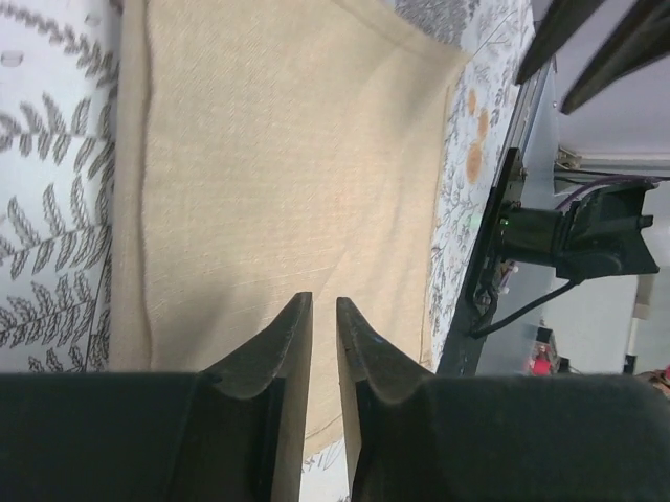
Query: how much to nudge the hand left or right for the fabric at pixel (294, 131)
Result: left 1.4 centimeters
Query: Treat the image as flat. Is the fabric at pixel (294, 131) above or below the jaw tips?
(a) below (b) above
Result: b
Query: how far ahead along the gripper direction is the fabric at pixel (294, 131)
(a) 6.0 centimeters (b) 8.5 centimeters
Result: b
